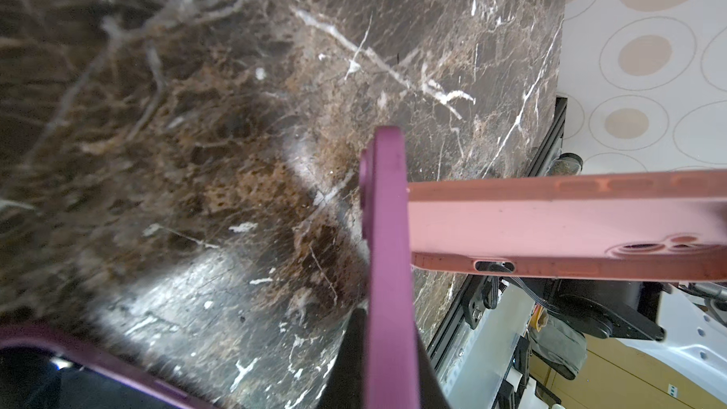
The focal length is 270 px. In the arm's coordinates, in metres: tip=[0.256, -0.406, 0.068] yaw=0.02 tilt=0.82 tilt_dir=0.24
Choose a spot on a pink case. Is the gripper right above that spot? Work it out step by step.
Pink case: at (661, 226)
Going straight down, the gripper lands at: (294, 258)
Gap right in the image ≈ 0.083 m
Gap up in the image ≈ 0.028 m
Image right, in the arm's axes = (cos(yaw), sin(yaw)) = (cos(0.02), sin(0.02)) = (1.000, 0.020)
Image up, in the arm's axes = (-sin(yaw), cos(yaw)) = (-0.020, 1.000)
Move = gap right × image right + gap up × image up = 0.083 × (1.000, 0.020) + 0.028 × (-0.020, 1.000) = (0.082, 0.030) m
Goal = tip + move = (0.256, -0.406) + (0.082, 0.030) = (0.338, -0.376) m
Distance to move = √(0.082² + 0.030²) = 0.087 m
Lined up (within 0.02 m)? 0.087 ≥ 0.02, so no
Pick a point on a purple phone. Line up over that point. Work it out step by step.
Purple phone: at (69, 374)
Going straight down, the gripper lands at: (294, 258)
Gap right in the image ≈ -0.072 m
Gap up in the image ≈ 0.002 m
Image right, in the arm's axes = (cos(yaw), sin(yaw)) = (cos(0.02), sin(0.02)) = (1.000, 0.020)
Image up, in the arm's axes = (-sin(yaw), cos(yaw)) = (-0.020, 1.000)
Move = gap right × image right + gap up × image up = -0.072 × (1.000, 0.020) + 0.002 × (-0.020, 1.000) = (-0.072, 0.001) m
Goal = tip + move = (0.256, -0.406) + (-0.072, 0.001) = (0.184, -0.405) m
Distance to move = √((-0.072)² + 0.001²) = 0.072 m
Lined up before moving (within 0.02 m)? 0.072 ≥ 0.02, so no
